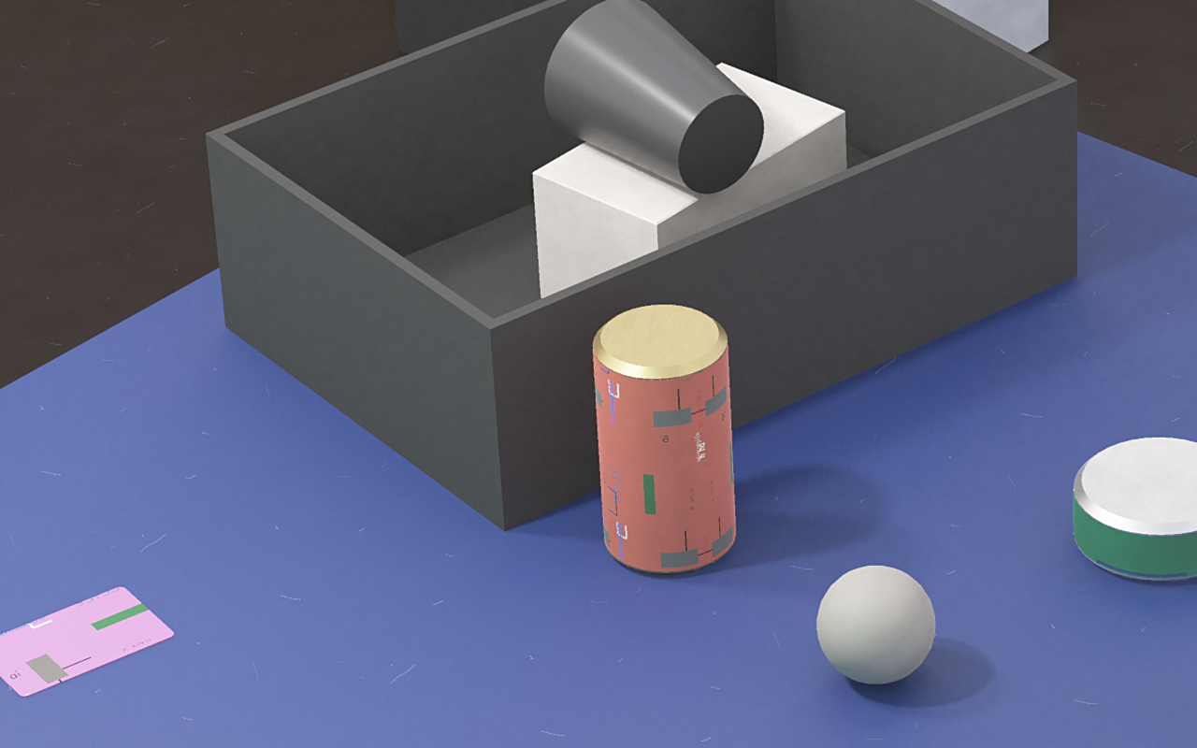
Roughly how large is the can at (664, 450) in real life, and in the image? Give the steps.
Real size ≈ 13.4 cm
Edge pixels: (658, 305), (670, 574)
Apparent size = √((670 - 658)² + (574 - 305)²) = 269 px
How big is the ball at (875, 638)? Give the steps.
Real size ≈ 5.6 cm
Edge pixels: (875, 566), (875, 683)
Apparent size = 683 - 566 = 117 px
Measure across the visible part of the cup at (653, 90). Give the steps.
Real size ≈ 12.2 cm
Edge pixels: (557, 43), (760, 144)
Apparent size = √((760 - 557)² + (144 - 43)²) = 227 px
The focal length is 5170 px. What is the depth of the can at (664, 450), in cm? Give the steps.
Depth = focal length · real size / apparent size = 5170 · 13.4 / 269 = 257.5 cm
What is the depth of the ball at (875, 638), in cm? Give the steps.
Depth = focal length · real size / apparent size = 5170 · 5.6 / 117 = 247.5 cm
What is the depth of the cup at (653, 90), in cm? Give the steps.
Depth = focal length · real size / apparent size = 5170 · 12.2 / 227 = 277.9 cm
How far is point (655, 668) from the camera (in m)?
2.501
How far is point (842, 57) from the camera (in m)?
2.891
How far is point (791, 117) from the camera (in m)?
2.785
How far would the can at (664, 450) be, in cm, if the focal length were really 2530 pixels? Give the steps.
Depth = focal length · real size / apparent size = 2530 · 13.4 / 269 = 126.0 cm
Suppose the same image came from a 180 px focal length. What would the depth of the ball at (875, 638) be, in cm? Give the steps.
Depth = focal length · real size / apparent size = 180 · 5.6 / 117 = 8.6 cm
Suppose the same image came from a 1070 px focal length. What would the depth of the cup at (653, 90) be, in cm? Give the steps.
Depth = focal length · real size / apparent size = 1070 · 12.2 / 227 = 57.5 cm
